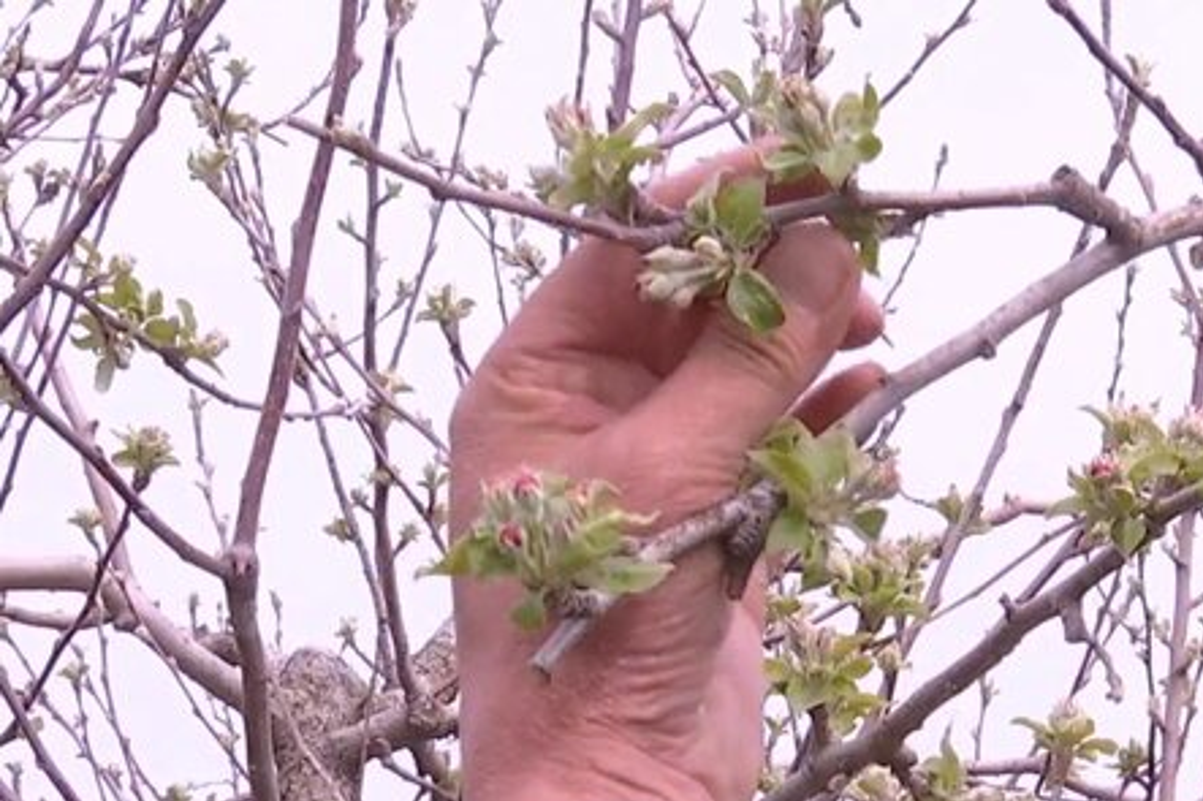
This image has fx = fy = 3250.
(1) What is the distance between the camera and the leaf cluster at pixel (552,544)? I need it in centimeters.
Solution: 71.9 cm, roughly.
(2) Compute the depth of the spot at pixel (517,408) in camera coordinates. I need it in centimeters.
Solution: About 80.8 cm.
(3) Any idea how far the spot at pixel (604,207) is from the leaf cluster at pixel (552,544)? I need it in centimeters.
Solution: roughly 9.7 cm
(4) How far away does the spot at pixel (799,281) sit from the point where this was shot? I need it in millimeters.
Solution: 779 mm, roughly.
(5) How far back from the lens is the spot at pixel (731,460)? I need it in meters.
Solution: Somewhere near 0.770 m.
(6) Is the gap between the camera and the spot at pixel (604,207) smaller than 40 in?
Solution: yes
